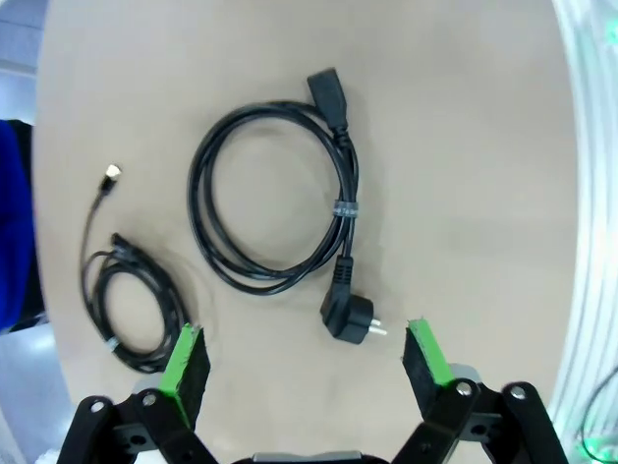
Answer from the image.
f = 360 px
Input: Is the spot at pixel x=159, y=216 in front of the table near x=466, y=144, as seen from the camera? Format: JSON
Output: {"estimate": false}
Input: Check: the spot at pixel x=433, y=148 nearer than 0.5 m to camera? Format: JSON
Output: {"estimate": true}
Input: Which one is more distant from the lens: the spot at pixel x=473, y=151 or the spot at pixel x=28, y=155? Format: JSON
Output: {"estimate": "spot at pixel x=28, y=155"}
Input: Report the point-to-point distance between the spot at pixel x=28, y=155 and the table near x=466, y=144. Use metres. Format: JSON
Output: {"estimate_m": 0.683}
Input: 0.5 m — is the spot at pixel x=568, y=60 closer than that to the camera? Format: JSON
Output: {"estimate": true}
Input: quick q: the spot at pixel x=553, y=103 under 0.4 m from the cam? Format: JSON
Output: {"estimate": true}
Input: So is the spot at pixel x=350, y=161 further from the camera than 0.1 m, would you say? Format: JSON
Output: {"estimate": true}
